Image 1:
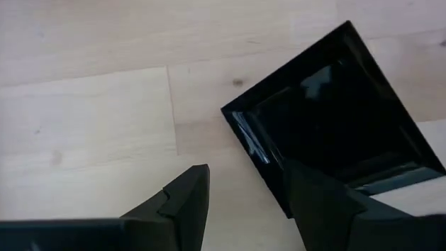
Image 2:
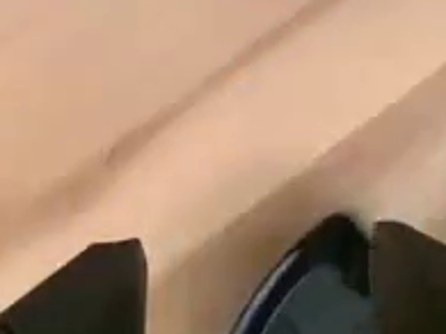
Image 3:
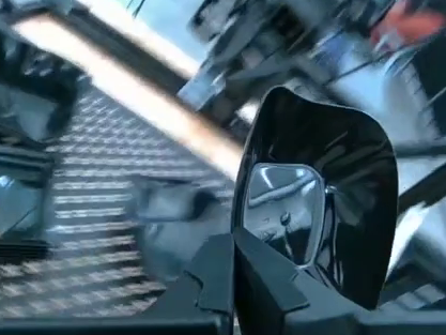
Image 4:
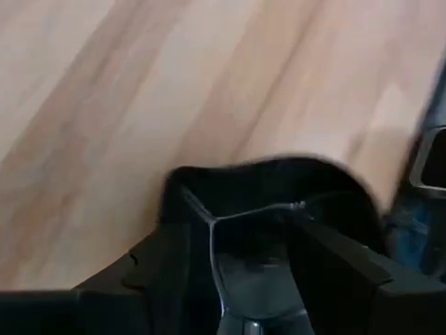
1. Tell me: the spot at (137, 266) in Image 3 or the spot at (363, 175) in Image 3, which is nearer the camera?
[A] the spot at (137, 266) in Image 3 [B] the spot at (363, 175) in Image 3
[B]
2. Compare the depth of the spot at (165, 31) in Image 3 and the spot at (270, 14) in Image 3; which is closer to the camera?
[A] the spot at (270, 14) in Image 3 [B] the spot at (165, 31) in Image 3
[A]
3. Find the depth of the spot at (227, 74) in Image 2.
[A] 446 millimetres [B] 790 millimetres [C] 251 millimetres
[C]
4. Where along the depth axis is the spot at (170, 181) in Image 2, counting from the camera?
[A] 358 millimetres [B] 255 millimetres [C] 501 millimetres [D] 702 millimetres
[B]
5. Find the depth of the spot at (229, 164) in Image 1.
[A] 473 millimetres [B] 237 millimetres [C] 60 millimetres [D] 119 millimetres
[D]
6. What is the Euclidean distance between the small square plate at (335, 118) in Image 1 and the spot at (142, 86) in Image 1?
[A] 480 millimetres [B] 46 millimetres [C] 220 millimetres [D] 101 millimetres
[D]
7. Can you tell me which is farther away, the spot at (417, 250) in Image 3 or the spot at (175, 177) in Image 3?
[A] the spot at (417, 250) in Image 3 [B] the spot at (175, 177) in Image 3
[A]
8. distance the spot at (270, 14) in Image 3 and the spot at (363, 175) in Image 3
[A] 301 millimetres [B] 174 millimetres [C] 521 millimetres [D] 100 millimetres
[A]
